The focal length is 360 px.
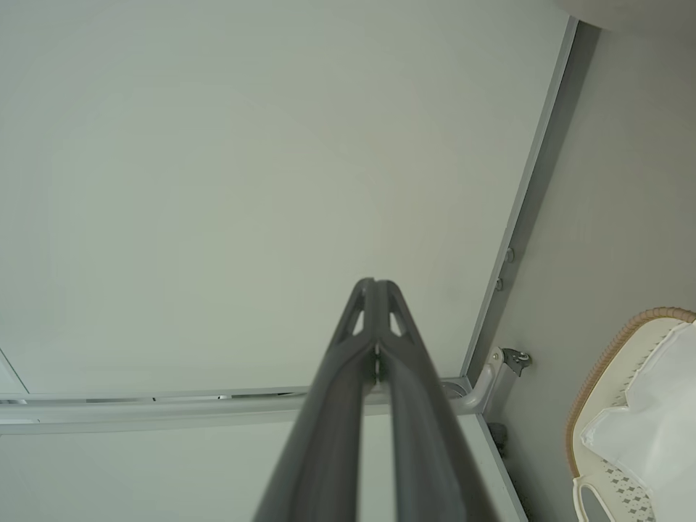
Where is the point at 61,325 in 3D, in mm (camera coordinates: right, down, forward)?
(-650, 148, 819)

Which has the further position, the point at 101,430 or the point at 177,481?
the point at 101,430

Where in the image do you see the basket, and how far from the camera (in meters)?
[597,377], 0.424 meters

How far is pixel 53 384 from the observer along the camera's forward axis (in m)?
0.92

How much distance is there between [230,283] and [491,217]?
22.95 inches

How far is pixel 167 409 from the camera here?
901mm

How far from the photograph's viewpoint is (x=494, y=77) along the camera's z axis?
1.976 ft

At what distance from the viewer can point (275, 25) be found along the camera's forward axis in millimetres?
552

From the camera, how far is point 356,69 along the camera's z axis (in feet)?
1.94

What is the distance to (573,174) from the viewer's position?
2.188 feet

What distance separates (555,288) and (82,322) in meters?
1.04

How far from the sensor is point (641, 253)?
1.694ft

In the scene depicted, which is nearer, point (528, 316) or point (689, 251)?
point (689, 251)

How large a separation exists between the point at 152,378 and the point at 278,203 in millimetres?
603

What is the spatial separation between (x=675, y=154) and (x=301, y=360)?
2.803 feet

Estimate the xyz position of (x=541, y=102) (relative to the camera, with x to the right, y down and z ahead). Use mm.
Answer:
(353, -290, 625)

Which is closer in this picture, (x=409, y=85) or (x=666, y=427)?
(x=666, y=427)

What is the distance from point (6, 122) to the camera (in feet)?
1.94
